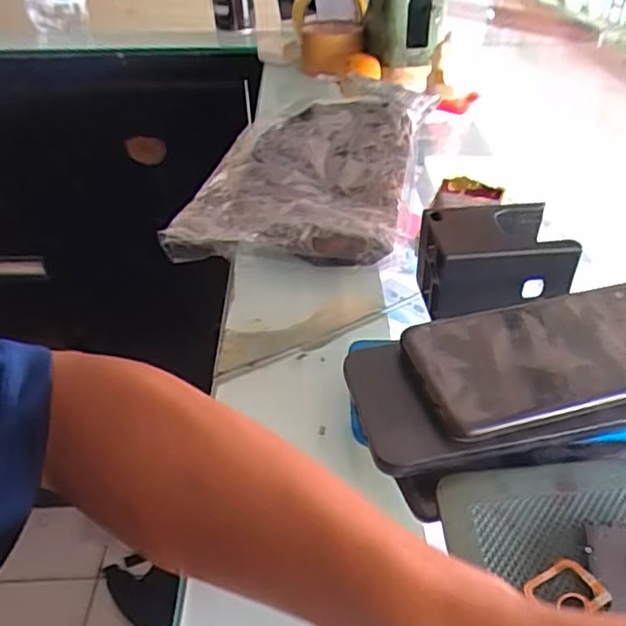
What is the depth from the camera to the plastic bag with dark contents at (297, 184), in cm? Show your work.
Edge pixels: (158, 235), (407, 235)
Real size across the line of sight ≈ 21.9 cm
Apparent size = 407 - 158 = 249 px
Focal length ≈ 610 px
Depth = focal length * real size / apparent size = 610 * 21.9 / 249 = 53.7 cm
